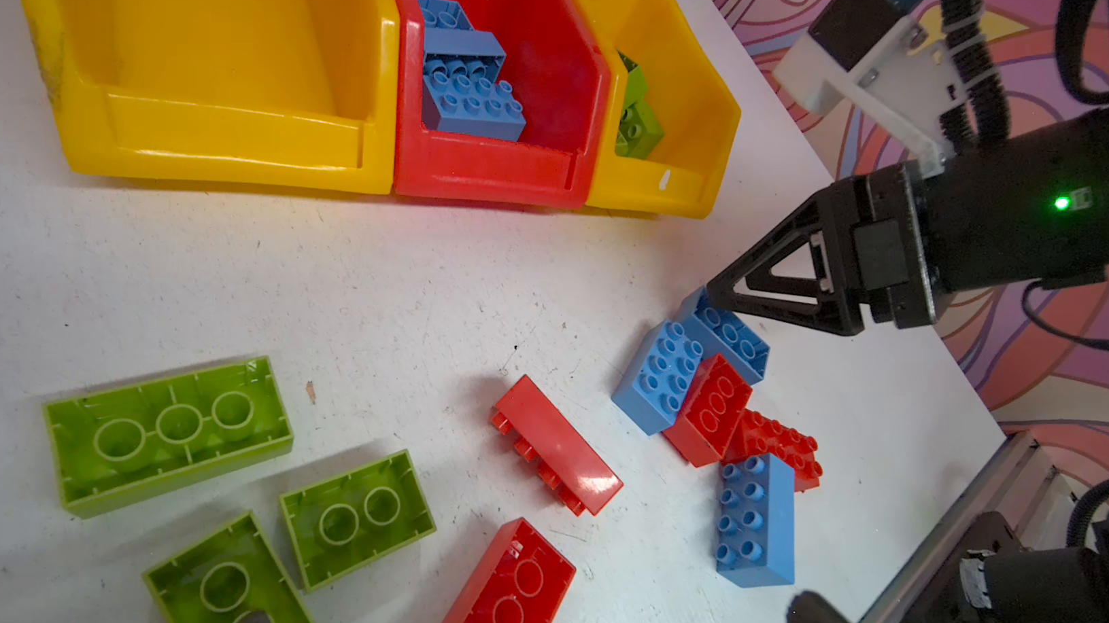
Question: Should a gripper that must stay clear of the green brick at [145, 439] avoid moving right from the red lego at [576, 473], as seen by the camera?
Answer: no

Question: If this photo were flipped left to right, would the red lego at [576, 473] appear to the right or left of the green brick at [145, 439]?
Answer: left

